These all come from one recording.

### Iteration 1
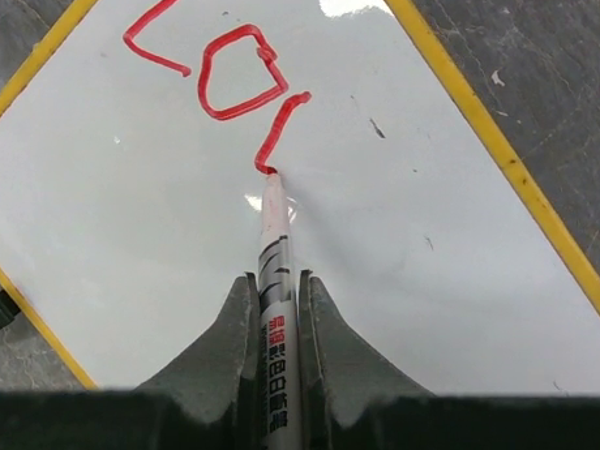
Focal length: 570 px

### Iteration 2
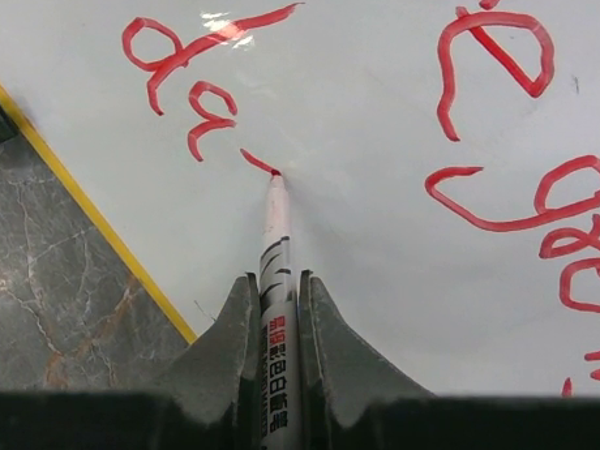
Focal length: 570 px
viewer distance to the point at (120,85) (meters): 0.193
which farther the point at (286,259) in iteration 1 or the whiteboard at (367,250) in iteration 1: whiteboard at (367,250) in iteration 1
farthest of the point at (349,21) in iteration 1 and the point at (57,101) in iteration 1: point at (57,101) in iteration 1
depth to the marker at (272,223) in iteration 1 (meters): 0.167
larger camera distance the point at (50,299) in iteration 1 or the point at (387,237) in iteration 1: point at (50,299) in iteration 1
